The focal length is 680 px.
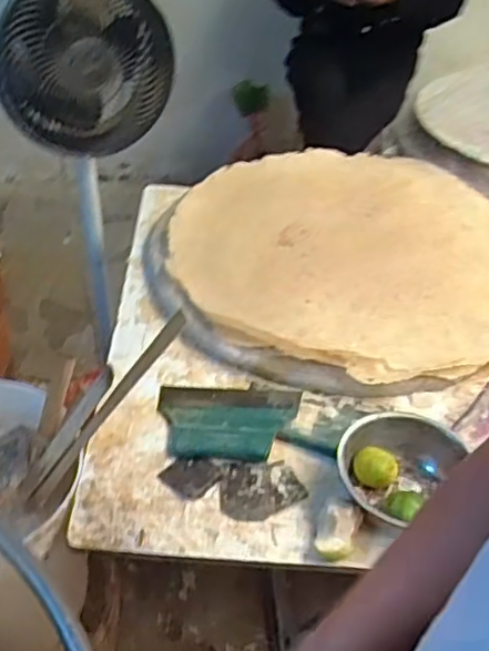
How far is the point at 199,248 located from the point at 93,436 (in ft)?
1.274

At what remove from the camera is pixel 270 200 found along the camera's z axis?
125.7cm

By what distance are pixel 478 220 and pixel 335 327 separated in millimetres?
432

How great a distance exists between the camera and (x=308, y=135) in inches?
85.39

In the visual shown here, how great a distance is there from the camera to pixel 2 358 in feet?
5.694

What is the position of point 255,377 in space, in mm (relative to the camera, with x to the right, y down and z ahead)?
(15, 75, 982)

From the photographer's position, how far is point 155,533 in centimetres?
78.7

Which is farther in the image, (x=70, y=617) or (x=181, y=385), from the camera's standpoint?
(x=181, y=385)

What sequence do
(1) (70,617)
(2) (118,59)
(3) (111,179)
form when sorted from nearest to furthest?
(1) (70,617) → (2) (118,59) → (3) (111,179)

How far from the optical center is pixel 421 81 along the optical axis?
2.135 m

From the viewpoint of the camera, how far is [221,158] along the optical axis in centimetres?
250.5

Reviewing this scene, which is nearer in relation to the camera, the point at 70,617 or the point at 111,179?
the point at 70,617

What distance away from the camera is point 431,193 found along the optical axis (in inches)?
51.65

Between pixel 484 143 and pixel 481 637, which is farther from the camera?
pixel 484 143

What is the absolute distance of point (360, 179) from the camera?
132.5cm

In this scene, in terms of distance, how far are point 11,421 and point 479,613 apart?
33.22 inches

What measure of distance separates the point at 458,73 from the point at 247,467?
1.799 meters

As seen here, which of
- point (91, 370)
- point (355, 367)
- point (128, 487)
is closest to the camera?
point (128, 487)

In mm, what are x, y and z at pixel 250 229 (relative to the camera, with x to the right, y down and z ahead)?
(9, -169, 1194)

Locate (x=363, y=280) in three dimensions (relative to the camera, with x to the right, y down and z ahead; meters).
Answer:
(0.190, -0.073, 1.107)

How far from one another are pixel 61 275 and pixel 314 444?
1486 millimetres

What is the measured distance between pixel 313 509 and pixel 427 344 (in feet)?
1.053

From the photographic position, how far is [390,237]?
3.970 feet
